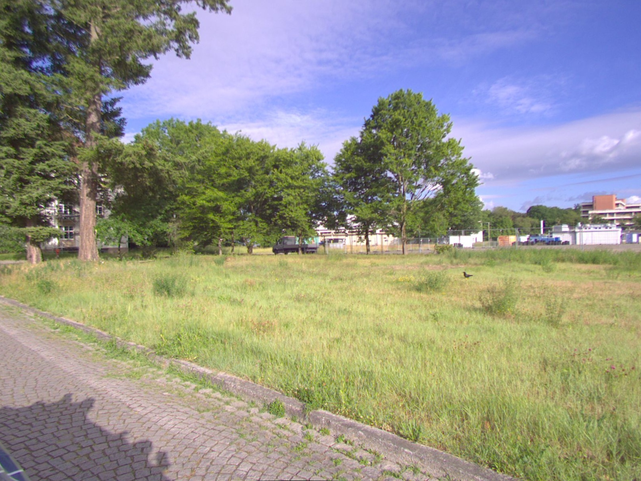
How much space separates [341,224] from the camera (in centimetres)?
3271

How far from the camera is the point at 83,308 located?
854cm

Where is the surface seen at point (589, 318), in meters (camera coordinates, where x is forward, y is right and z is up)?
(7.68, 4.98, -1.41)

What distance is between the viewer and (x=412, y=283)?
12773 millimetres

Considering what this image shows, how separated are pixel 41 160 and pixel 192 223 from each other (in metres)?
17.9

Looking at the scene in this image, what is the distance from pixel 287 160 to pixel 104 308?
88.6 ft

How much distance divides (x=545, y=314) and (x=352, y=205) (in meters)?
20.9

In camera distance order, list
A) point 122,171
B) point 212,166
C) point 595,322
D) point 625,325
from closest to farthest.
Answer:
point 625,325 → point 595,322 → point 122,171 → point 212,166

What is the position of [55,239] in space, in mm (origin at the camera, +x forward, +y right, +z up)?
(21910, -15042, 73)

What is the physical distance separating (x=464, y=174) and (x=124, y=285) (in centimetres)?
2109

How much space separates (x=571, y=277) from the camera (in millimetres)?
14028

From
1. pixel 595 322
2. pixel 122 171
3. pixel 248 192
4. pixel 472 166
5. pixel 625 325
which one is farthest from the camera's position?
pixel 248 192

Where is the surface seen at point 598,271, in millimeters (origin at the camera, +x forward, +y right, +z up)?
(15836, 10584, -1166)

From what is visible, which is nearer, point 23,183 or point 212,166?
point 23,183

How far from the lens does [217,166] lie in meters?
35.7

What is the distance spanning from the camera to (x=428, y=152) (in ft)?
91.7

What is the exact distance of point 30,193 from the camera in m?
20.4

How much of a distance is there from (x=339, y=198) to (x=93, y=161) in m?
19.0

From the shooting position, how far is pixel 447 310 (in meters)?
8.61

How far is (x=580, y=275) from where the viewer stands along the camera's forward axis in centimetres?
1491

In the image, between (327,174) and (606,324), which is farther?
(327,174)

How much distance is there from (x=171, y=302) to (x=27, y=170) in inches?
655

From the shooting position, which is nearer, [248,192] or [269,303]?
[269,303]
